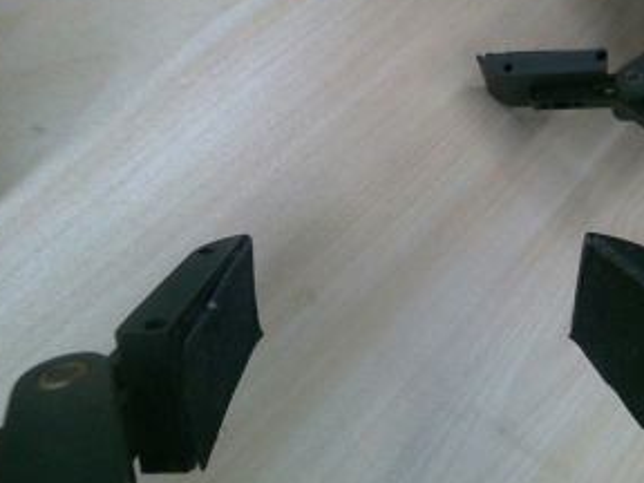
distance camera the surface at [437, 30]
In centimetres, please. A rough figure will do.
Answer:
17
How far into the scene is the surface at [533, 269], counting from the camera? In centimetres, please. A rough figure will do.
Answer:
17
Can you tell me which is farther away, the surface at [63, 81] or the surface at [537, 356]?
Answer:
surface at [537, 356]
How far away from the viewer does the surface at [553, 86] sit? In centimetres, please. A rough figure will do.
Answer:
15
Find the distance between the surface at [379, 379] and the camera. In centimetres, please. A rough figure will do.
Answer:
15
Tell me the distance from the viewpoint to the surface at [108, 180]. In centimetres, please. A rough figure will do.
Answer:
14
